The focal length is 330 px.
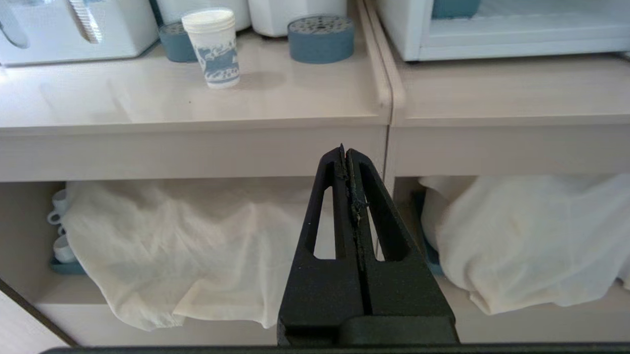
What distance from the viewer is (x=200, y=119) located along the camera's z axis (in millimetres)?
437

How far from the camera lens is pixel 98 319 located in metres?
0.83

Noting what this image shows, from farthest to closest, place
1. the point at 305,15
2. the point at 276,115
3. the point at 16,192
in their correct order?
1. the point at 16,192
2. the point at 305,15
3. the point at 276,115

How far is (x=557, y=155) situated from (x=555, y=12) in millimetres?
270

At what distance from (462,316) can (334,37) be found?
0.64 metres

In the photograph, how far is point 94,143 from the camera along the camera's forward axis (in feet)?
1.54

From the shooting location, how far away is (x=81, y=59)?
2.107ft

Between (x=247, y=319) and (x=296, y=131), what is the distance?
21.48 inches

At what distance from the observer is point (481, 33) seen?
0.49 metres

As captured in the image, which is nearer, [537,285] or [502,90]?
[502,90]

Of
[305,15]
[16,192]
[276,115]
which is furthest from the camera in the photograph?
[16,192]

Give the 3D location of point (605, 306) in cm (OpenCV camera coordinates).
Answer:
(64.1, 28.6, 71.4)

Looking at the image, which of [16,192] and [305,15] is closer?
[305,15]

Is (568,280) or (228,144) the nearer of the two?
(228,144)

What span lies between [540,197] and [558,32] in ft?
0.98

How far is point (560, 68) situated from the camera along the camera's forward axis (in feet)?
1.63

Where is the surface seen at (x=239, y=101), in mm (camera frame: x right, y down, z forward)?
(-108, -108, 471)

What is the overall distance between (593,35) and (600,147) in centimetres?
19.0

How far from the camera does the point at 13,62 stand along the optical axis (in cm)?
64.5

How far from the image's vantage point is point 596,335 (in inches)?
29.94

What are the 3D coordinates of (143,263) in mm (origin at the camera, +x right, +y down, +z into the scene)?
(-405, 205, 778)

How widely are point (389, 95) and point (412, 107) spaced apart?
0.153 feet

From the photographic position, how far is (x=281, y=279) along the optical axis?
2.375 ft
